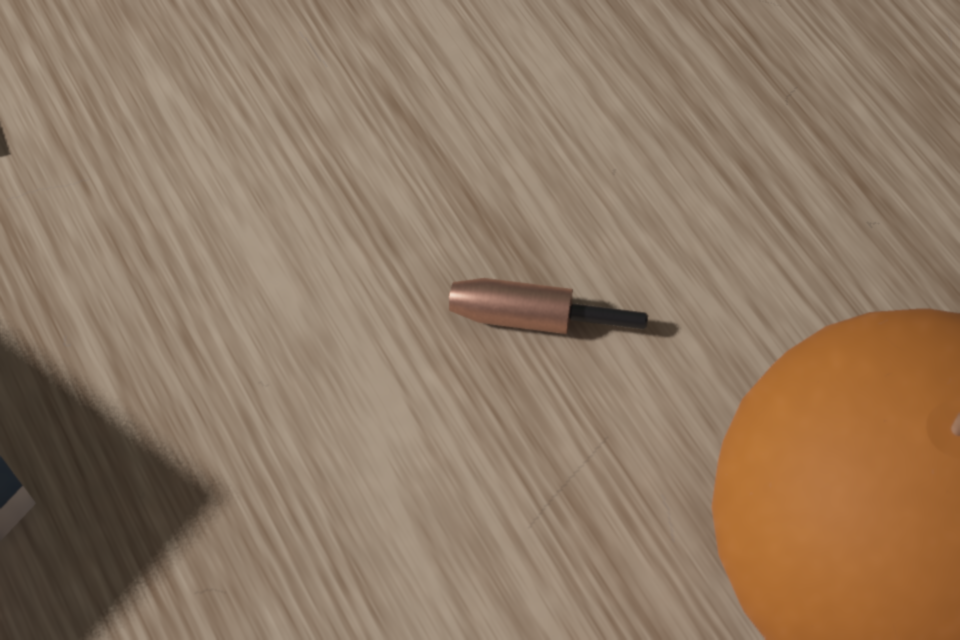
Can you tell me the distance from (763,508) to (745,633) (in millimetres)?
55

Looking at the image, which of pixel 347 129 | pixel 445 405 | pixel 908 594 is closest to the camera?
pixel 908 594

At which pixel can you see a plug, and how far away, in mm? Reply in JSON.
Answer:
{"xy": [532, 306], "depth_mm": 354}

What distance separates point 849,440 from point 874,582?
0.081ft

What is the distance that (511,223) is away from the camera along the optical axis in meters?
0.377

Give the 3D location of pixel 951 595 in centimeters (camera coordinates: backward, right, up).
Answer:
(-26.4, 8.0, -4.7)

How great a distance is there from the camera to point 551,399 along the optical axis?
0.354 metres

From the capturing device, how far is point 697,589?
331 mm

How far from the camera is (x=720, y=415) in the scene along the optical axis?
1.150 ft

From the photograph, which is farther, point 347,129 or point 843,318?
point 347,129

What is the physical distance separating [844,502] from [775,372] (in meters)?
0.035

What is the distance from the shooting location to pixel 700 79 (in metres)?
0.396

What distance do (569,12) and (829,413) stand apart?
0.168 m

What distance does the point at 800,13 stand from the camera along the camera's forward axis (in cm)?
40.6

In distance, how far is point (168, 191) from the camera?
0.385m

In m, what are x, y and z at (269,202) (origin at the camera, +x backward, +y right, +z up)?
(-0.383, -0.052, 0.029)

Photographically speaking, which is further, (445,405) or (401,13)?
(401,13)

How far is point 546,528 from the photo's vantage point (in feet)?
1.112
